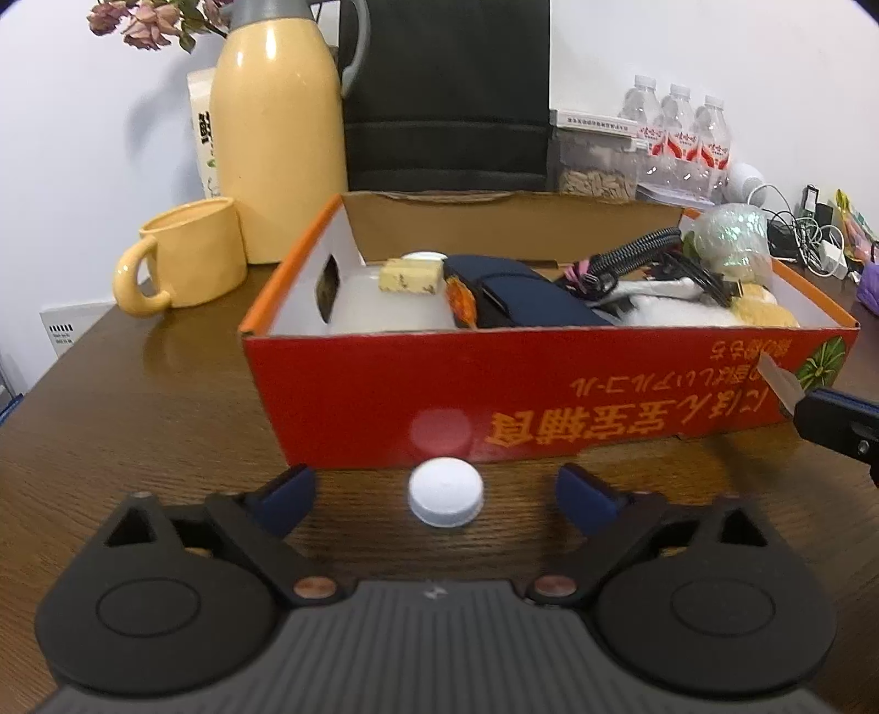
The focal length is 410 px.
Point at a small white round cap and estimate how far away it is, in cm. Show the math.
Pixel: (446, 492)
Endpoints: (407, 492), (484, 492)
Apparent size = 484 - 407 = 77 px
Actual size ~ 3.0 cm
Depth = focal length * actual size / apparent size = 410 * 3.0 / 77 = 16.0 cm
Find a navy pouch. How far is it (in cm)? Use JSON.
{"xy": [528, 297], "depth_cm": 21.1}
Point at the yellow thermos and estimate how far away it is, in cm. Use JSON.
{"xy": [275, 132], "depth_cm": 30.8}
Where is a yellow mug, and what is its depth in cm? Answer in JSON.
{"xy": [184, 261], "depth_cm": 28.9}
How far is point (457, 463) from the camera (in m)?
0.16
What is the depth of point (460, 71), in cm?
38.8
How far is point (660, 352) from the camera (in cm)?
14.0
